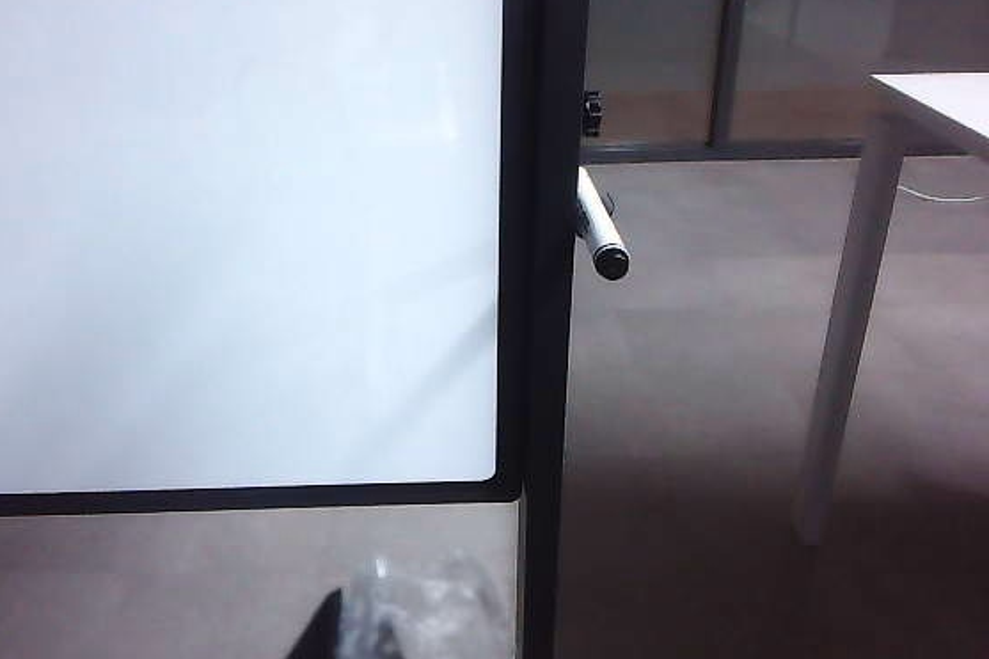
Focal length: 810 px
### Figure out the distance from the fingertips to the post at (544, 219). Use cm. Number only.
32.4

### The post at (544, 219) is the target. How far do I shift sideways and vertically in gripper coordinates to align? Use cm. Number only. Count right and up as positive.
[5.9, -10.1]

